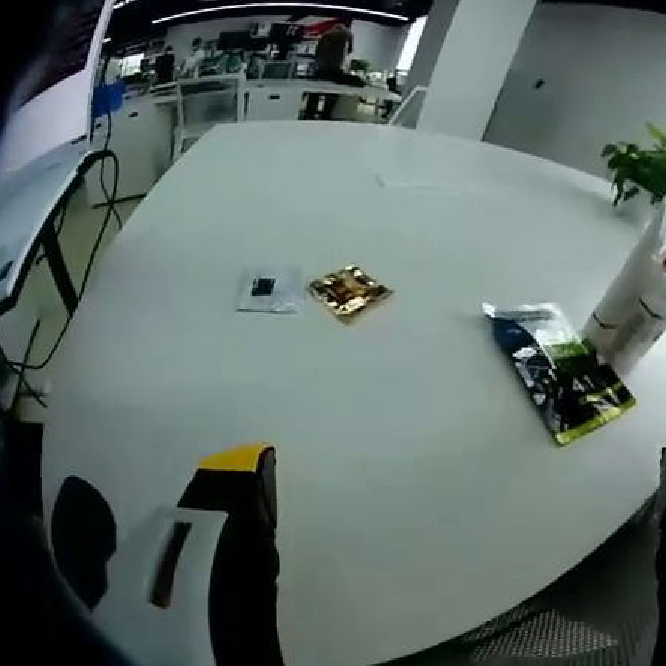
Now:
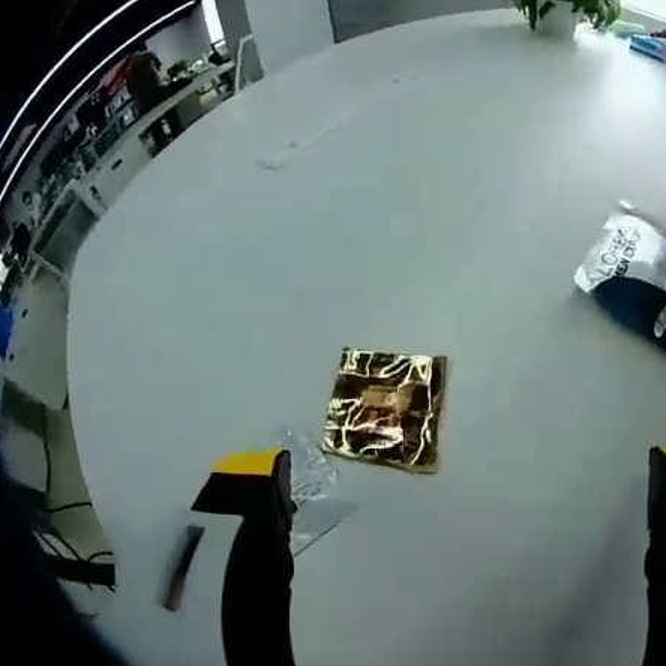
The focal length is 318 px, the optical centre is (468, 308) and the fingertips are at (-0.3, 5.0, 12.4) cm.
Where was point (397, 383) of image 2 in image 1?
[364, 284]
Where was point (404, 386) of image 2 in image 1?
[367, 285]
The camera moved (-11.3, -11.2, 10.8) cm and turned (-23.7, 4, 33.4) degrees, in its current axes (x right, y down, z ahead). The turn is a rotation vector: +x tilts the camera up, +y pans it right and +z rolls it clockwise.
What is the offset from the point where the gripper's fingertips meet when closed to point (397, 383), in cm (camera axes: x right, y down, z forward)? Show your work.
Same point in image 1: (364, 284)
Lens distortion: small
Corrected for the turn = (364, 284) rotated by (23.7, -4, -33.4) degrees = (295, 224)
Parallax in y = 224 - 383 = -159 px
Pixels from centre = 224 - 308 = -84 px
Depth = (focal length * move down - pixels from centre * move ahead) / parallax = (318 * (-11.2) - (-84) * 10.8) / (-159) = (-3561.6 - (-907.2)) / (-159) = -2654.4 / (-159) = 16.7 cm
Right of the camera ≈ -3.9 cm
Down from the camera ≈ 4.1 cm
Offset = (right, down, depth) - fingertips = (-3.9, 4.1, 16.7) - (-0.3, 5.0, 12.4) = (-3.6, -0.9, 4.3) cm
Is that point where the fingertips would close? no
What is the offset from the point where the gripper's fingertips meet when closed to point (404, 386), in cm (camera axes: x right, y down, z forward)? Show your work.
Same point in image 1: (367, 285)
Lens distortion: small
Corrected for the turn = (367, 285) rotated by (23.7, -4, -33.4) degrees = (298, 223)
Parallax in y = 223 - 386 = -163 px
Pixels from centre = 223 - 308 = -85 px
Depth = (focal length * move down - pixels from centre * move ahead) / parallax = (318 * (-11.2) - (-85) * 10.8) / (-163) = (-3561.6 - (-918)) / (-163) = -2643.6 / (-163) = 16.2 cm
Right of the camera ≈ -3.4 cm
Down from the camera ≈ 4.1 cm
Offset = (right, down, depth) - fingertips = (-3.4, 4.1, 16.2) - (-0.3, 5.0, 12.4) = (-3.1, -0.9, 3.8) cm
Is that point where the fingertips would close? no
